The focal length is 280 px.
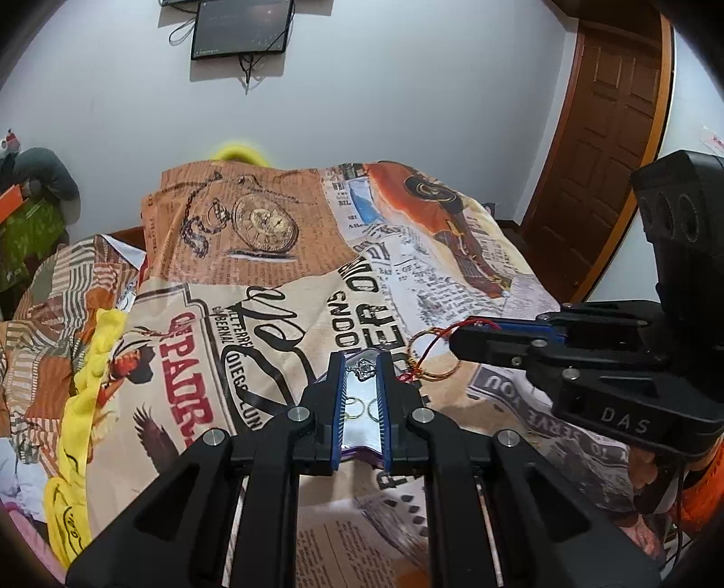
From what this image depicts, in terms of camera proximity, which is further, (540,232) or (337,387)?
(540,232)

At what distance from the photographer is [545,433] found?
0.612ft

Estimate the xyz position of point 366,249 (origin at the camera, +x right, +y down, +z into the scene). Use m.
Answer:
(0.006, -0.062, 0.409)

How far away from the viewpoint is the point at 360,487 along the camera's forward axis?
0.573ft

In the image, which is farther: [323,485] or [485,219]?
[485,219]

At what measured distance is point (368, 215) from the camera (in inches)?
24.43

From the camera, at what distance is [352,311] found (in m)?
0.298

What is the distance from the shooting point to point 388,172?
0.699m

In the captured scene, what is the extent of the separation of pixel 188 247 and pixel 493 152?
1.872m

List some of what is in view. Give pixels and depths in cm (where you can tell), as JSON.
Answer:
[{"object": "yellow cloth", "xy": [86, 388]}, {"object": "wall screen", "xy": [239, 27]}, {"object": "wooden door", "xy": [607, 135]}, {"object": "small silver charm", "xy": [364, 370], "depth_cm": 23.7}, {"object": "red string", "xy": [430, 348]}, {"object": "purple heart-shaped box", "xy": [357, 434], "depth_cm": 18.9}]

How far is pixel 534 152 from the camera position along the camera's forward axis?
165.8 centimetres

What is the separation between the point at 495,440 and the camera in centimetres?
6.5

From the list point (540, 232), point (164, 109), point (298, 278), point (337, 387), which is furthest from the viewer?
point (540, 232)

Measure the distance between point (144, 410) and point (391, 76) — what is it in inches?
58.55

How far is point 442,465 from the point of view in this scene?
0.058 metres

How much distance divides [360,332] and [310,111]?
1.194m

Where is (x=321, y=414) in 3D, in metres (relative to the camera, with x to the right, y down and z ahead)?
(-0.013, 0.039, 0.082)

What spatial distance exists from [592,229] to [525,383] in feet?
6.110
